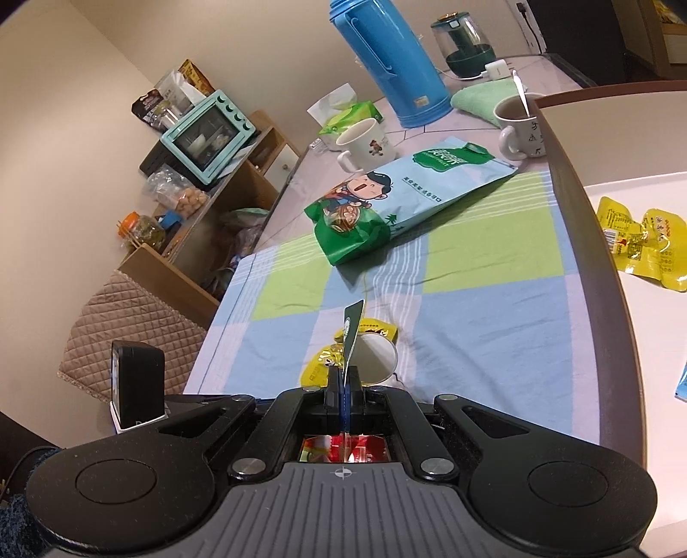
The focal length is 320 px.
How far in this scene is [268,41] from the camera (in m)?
1.004

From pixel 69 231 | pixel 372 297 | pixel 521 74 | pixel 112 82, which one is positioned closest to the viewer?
pixel 372 297

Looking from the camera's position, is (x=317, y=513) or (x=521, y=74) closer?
(x=317, y=513)

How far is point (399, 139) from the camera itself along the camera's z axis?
585 mm

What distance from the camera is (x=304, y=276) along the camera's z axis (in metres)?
0.473

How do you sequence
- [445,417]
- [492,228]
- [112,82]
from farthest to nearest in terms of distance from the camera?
[112,82], [492,228], [445,417]

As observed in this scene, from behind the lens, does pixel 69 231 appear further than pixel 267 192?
No

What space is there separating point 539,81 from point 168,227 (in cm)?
135.1

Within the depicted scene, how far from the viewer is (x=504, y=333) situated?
0.249 metres

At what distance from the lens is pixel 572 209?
0.199 m

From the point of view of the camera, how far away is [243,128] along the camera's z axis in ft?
4.256

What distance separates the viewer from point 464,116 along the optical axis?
502 millimetres

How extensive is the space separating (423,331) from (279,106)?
139.6cm

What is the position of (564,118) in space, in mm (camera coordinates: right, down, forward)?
(210, -169, 214)

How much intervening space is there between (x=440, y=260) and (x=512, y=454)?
29.9 centimetres

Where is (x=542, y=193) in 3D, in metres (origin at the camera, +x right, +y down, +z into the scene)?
(0.227, -0.118, 0.300)

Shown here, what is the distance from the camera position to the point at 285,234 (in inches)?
24.19

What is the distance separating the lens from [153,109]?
1173mm

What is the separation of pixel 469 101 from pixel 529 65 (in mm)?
268

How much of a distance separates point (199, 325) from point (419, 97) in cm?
107.0

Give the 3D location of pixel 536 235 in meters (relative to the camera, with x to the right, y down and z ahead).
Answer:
(0.197, -0.063, 0.280)

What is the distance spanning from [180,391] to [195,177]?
2.676 ft
